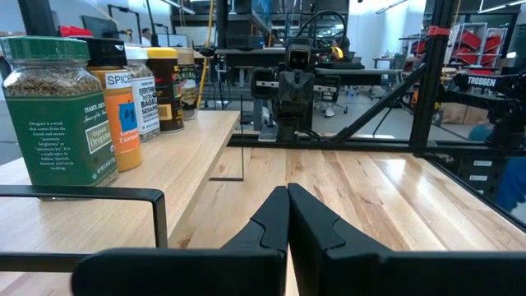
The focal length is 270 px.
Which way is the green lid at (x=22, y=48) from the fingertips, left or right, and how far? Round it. Something like 0.15 metres left.
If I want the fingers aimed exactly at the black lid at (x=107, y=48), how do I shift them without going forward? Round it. Correction is 0.13 metres left and 0.06 metres up.
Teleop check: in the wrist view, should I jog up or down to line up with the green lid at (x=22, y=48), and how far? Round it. 0.06 metres up.
